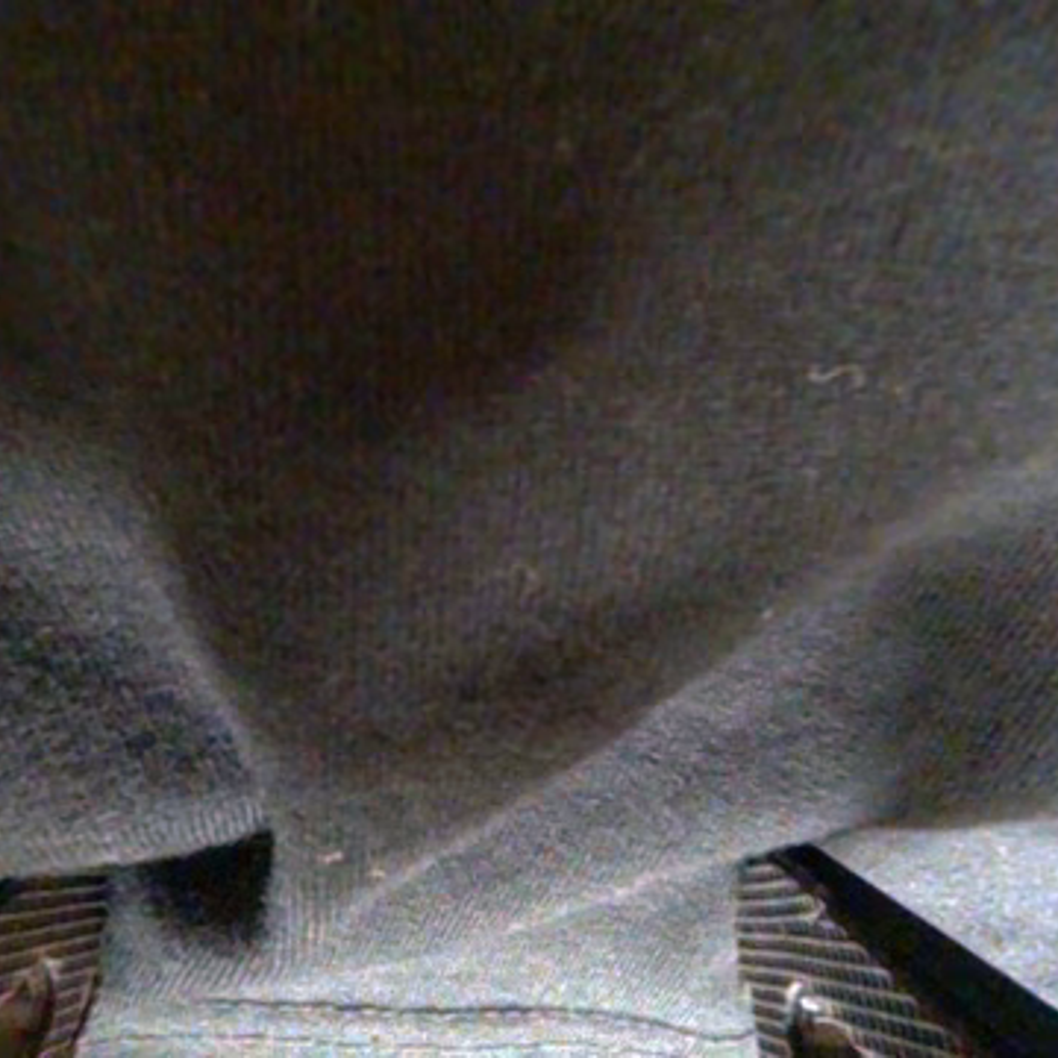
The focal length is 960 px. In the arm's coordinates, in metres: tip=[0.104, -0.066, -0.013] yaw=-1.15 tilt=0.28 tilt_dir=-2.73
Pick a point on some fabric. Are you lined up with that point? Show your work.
Fabric: pixel (783, 312)
Where the gripper would land: (418, 869)
Offset right in the image ≈ 0.021 m
Offset up in the image ≈ 0.062 m
Image right, in the arm's axes = (cos(yaw), sin(yaw)) = (cos(-1.15), sin(-1.15)) = (0.408, -0.913)
Image up, in the arm's axes = (-sin(yaw), cos(yaw)) = (0.913, 0.408)
Move = offset right × image right + offset up × image up = 0.021 × (0.408, -0.913) + 0.062 × (0.913, 0.408) = (0.065, 0.006) m
Goal = tip + move = (0.104, -0.066) + (0.065, 0.006) = (0.169, -0.060) m
Length of the move = √(0.065² + 0.006²) = 0.065 m
Lined up (within 0.02 m)? 0.065 ≥ 0.02, so no
